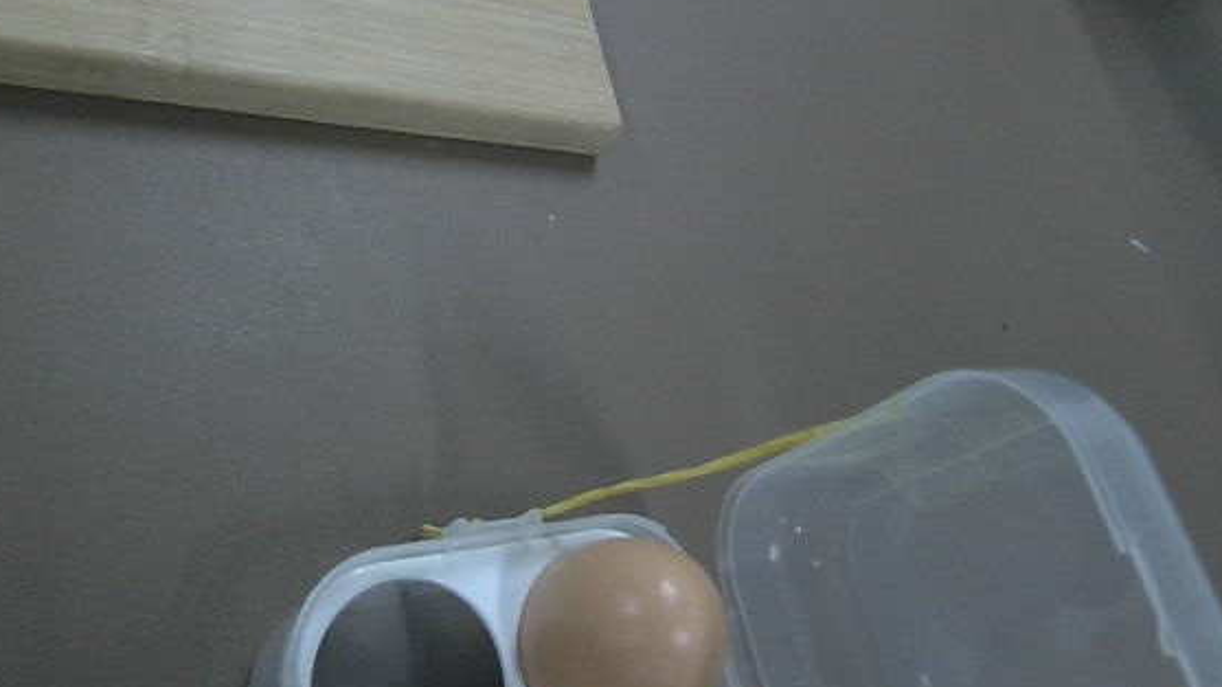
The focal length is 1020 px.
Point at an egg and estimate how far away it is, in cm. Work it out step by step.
Location: (624, 631)
Opposite edges: (518, 645), (725, 645)
Size in the image = 725 − 518 = 207 px
True size ≈ 4.2 cm
Depth = focal length × true size / size in the image = 1020 × 4.2 / 207 = 20.7 cm
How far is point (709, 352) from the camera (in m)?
0.326
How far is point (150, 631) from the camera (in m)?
0.210
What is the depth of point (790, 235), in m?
0.373
